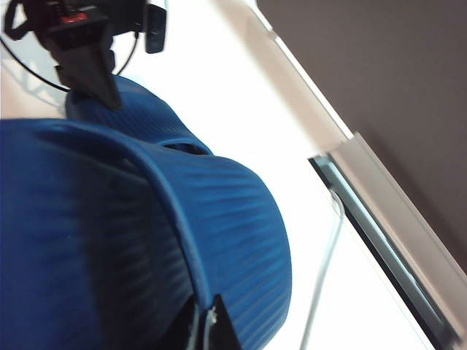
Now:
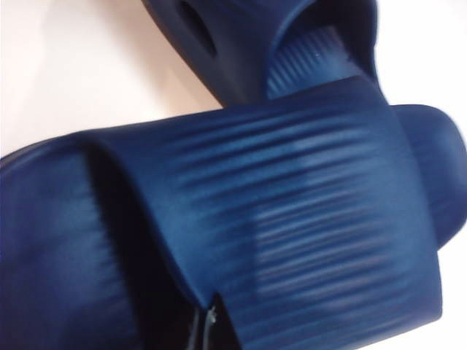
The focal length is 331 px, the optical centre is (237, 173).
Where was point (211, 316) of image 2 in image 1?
on the gripper
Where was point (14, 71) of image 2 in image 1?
out of view
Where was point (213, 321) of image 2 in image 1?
on the gripper
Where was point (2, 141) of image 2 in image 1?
out of view
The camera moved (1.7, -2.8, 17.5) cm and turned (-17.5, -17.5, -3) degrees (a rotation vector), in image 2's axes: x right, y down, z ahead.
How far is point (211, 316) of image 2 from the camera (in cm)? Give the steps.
Match in image 1: it moves with the camera, so can't triangulate
Depth ≈ 8.6 cm
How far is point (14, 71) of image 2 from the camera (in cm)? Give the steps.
Match in image 1: out of view, so can't triangulate
Depth ≈ 23.3 cm
